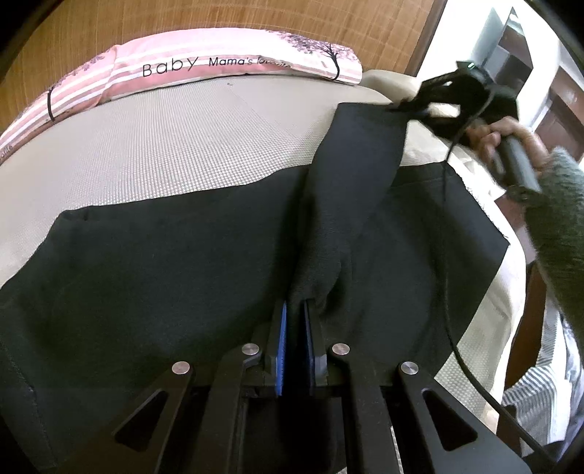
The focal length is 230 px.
In terms of distance to the camera, which is greater: the spot at pixel (353, 301) or the spot at pixel (207, 112)? Tell me briefly. -> That would be the spot at pixel (207, 112).
Point to a beige mattress. (Use 'N/A' if it's out of view.) -> (164, 138)
